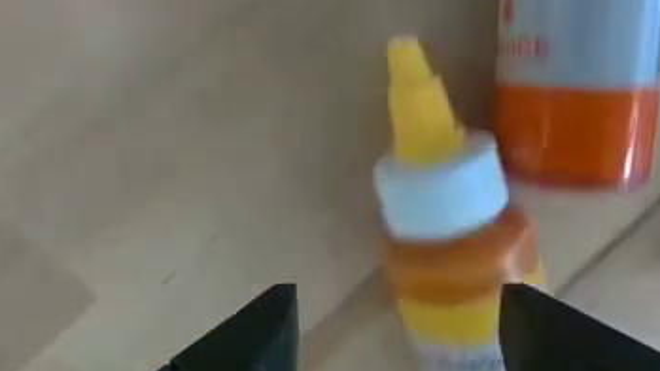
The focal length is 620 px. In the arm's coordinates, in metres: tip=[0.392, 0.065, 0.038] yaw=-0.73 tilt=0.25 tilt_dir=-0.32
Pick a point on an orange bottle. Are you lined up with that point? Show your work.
Orange bottle: pixel (581, 36)
Where the gripper would land: (353, 239)
Error right in the image ≈ 0.040 m
Error up in the image ≈ 0.049 m
Image right, in the arm's axes = (cos(yaw), sin(yaw)) = (cos(-0.73), sin(-0.73)) = (0.745, -0.667)
Image up, in the arm's axes = (-sin(yaw), cos(yaw)) = (0.667, 0.745)
Move = error right · image right + error up · image up = 0.040 · (0.745, -0.667) + 0.049 · (0.667, 0.745) = (0.062, 0.010) m
Target = tip + move = (0.392, 0.065) + (0.062, 0.010) = (0.454, 0.075) m
Distance to move = √(0.062² + 0.010²) = 0.063 m
Lined up (within 0.02 m)? 0.063 ≥ 0.02, so no
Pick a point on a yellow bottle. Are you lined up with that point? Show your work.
Yellow bottle: pixel (441, 262)
Where the gripper would land: (353, 239)
Error right in the image ≈ 0.013 m
Error up in the image ≈ 0.002 m
Image right, in the arm's axes = (cos(yaw), sin(yaw)) = (cos(-0.73), sin(-0.73)) = (0.745, -0.667)
Image up, in the arm's axes = (-sin(yaw), cos(yaw)) = (0.667, 0.745)
Move = error right · image right + error up · image up = 0.013 · (0.745, -0.667) + 0.002 · (0.667, 0.745) = (0.011, -0.007) m
Target = tip + move = (0.392, 0.065) + (0.011, -0.007) = (0.403, 0.058) m
Distance to move = √(0.011² + (-0.007)²) = 0.013 m
Lined up (within 0.02 m)? 0.013 < 0.02, so yes
